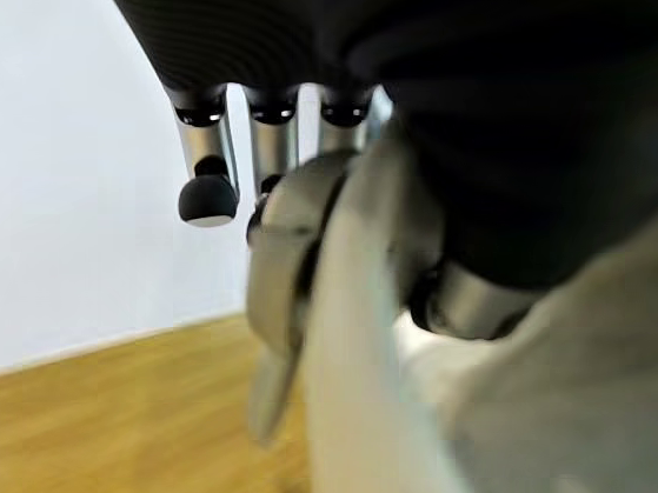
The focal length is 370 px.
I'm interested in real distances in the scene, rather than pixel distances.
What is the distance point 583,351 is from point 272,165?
13.8 centimetres

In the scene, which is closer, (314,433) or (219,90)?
(314,433)

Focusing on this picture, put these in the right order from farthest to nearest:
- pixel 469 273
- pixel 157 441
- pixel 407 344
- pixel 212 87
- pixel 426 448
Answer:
pixel 407 344 > pixel 157 441 > pixel 212 87 > pixel 469 273 > pixel 426 448

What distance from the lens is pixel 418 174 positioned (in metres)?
0.064

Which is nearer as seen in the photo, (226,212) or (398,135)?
(398,135)

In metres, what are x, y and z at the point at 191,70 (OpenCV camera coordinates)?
(-0.031, -0.040, 0.086)

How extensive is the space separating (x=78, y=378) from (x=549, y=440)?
0.175 m

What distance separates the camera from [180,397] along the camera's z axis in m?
0.146

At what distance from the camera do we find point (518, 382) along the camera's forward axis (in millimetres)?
136

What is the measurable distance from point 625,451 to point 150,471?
0.529 ft

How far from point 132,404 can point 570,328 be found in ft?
0.533

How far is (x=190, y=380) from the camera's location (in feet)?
0.507

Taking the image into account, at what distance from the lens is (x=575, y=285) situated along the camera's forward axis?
11.7 centimetres

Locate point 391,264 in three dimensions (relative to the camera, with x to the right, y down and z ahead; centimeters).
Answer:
(1.2, 0.3, 7.0)

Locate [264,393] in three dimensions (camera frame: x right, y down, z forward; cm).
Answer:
(-1.2, 2.8, 7.0)

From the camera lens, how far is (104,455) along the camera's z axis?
0.126 meters

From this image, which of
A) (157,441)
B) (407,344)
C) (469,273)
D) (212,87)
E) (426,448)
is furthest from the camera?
(407,344)

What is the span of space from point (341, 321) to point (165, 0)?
0.063 metres

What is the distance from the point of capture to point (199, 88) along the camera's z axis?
3.93 inches

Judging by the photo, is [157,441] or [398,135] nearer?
[398,135]

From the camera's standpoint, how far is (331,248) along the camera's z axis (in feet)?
0.219

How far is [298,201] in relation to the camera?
0.072 metres

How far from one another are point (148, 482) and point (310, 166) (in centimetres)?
12.1
